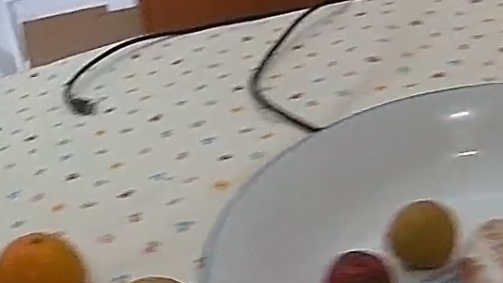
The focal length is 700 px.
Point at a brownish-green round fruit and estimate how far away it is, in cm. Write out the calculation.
Pixel: (425, 234)
Opposite edges: (422, 200), (422, 269)
Size in pixels = 269 - 200 = 69 px
True size ≈ 2.5 cm
Depth = focal length × true size / size in pixels = 700 × 2.5 / 69 = 25.4 cm
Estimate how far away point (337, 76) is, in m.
0.419
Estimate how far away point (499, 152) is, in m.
0.277
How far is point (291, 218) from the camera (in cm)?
27.1
